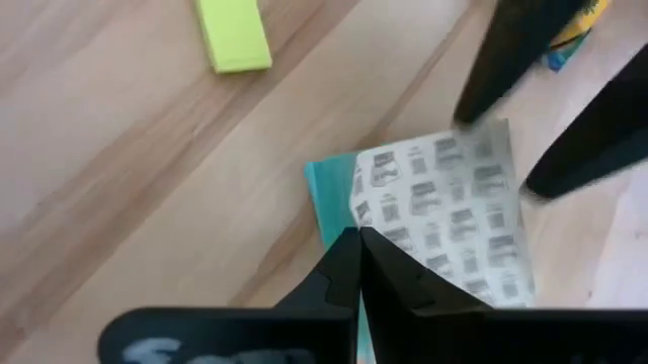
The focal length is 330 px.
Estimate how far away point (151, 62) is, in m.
0.102
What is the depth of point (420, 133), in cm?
15.4
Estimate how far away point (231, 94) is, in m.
0.113
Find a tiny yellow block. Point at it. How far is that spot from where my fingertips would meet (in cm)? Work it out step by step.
Where the fingertips would meet: pixel (357, 240), depth ~ 10.9 cm
Tiny yellow block: pixel (230, 16), depth ~ 10.9 cm
Forward = object depth - fingertip depth = 10.9 - 10.9 = 0.0 cm
Right of the fingertips ~ -4.3 cm
Down from the fingertips ~ -7.5 cm
Total distance = sqrt(forward**2 + right**2 + down**2) = sqrt(0.0**2 + (-4.3)**2 + (-7.5)**2) = 8.6 cm
